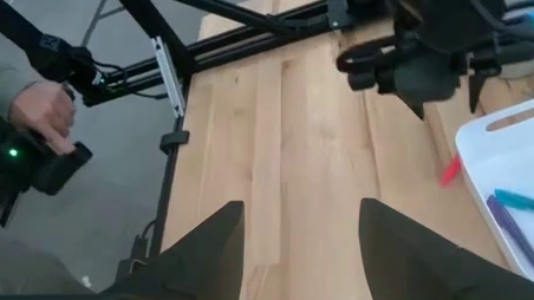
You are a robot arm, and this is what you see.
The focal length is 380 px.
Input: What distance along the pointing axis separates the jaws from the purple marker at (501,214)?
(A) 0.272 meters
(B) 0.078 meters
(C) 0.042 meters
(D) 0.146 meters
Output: A
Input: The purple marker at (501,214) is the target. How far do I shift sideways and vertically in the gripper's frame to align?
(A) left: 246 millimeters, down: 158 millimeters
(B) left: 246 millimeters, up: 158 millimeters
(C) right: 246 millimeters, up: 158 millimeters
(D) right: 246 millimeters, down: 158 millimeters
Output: D
